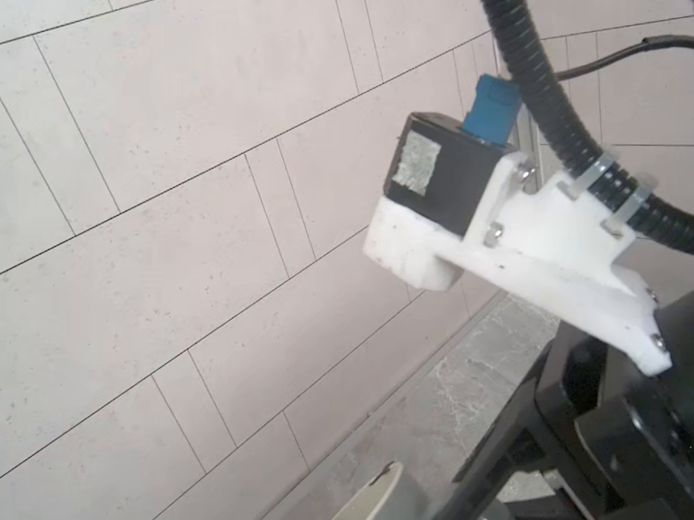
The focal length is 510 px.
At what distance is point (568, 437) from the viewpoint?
13.7 cm

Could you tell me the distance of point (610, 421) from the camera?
0.365 feet

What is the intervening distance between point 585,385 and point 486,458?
0.131ft

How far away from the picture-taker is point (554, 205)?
146 millimetres

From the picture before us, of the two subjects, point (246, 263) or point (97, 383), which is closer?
point (97, 383)

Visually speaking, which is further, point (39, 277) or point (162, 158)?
point (162, 158)

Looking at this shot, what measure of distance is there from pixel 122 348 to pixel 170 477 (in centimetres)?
13.4

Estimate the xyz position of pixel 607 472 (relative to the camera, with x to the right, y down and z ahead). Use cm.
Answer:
(5.9, 4.5, 11.4)

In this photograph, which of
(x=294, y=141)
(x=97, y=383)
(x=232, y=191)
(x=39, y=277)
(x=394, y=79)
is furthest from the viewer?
(x=394, y=79)

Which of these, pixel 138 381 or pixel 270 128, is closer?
pixel 138 381

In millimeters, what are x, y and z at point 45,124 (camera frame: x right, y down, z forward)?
(-221, -93, 380)

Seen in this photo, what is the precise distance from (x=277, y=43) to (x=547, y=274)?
415mm

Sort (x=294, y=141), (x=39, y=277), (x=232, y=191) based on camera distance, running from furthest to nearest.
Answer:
1. (x=294, y=141)
2. (x=232, y=191)
3. (x=39, y=277)

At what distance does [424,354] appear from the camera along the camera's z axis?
0.699 meters

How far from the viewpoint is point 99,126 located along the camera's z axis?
0.403 m

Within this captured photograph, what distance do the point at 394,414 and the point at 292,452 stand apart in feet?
0.412

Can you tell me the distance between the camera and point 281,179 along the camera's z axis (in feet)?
1.684

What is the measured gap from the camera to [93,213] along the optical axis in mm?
411

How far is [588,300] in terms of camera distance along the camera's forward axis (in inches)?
5.29

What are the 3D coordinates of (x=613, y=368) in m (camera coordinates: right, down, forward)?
(0.067, 0.026, 0.127)

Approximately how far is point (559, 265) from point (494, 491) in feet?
0.245

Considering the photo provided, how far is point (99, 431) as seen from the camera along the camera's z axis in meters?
0.442

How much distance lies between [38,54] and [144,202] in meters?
0.123
